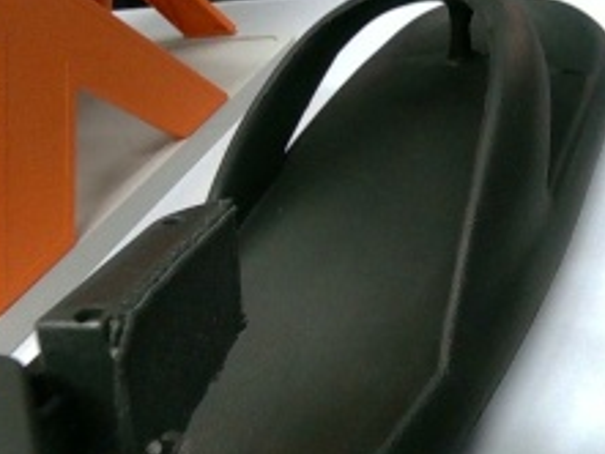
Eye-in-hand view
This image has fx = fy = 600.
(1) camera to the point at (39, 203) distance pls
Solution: Its depth is about 22.6 cm.
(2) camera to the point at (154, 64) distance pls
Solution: Its depth is about 26.5 cm.
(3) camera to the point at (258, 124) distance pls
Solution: Its depth is about 20.1 cm.
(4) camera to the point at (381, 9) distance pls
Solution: Its depth is about 21.8 cm.
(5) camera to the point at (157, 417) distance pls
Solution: Its depth is about 7.8 cm.
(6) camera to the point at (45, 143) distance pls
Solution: Its depth is about 22.6 cm.
